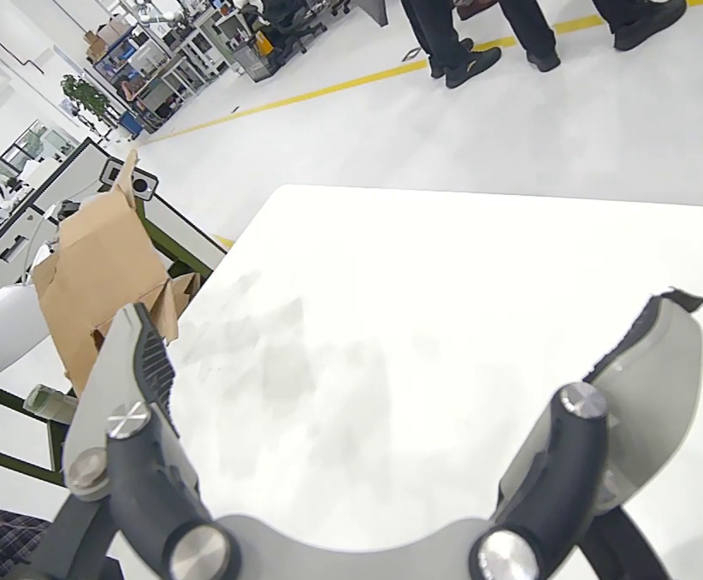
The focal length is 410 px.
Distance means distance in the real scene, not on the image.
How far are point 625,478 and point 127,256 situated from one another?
398mm

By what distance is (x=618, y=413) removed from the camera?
0.07 meters

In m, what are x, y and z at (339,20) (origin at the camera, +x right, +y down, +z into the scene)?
(-0.118, -2.549, 3.681)

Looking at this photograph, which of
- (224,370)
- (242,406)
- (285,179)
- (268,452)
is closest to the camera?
(268,452)

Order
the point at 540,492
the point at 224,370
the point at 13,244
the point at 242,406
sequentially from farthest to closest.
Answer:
1. the point at 13,244
2. the point at 224,370
3. the point at 242,406
4. the point at 540,492

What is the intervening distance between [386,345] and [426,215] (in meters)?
0.18

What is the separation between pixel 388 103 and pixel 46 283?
2135 mm

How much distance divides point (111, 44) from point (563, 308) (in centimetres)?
542.1

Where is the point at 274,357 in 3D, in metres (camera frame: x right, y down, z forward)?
(-0.101, 0.084, 0.542)

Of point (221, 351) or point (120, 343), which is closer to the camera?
point (120, 343)

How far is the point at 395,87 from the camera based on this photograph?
7.391ft

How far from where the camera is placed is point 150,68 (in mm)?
4403

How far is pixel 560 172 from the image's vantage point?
1.23 m

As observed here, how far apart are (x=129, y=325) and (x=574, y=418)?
109mm

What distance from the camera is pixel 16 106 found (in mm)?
4818

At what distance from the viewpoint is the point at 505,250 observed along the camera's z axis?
0.40 metres

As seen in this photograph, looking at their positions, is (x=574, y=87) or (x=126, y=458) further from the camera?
(x=574, y=87)

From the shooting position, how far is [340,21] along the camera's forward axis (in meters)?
3.64

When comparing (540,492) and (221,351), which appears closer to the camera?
(540,492)

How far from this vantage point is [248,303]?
655 millimetres

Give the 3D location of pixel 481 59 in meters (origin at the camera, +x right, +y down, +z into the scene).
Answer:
(0.600, -1.075, 1.785)

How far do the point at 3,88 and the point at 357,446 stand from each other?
654.4 centimetres

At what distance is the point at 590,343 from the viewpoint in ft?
0.99
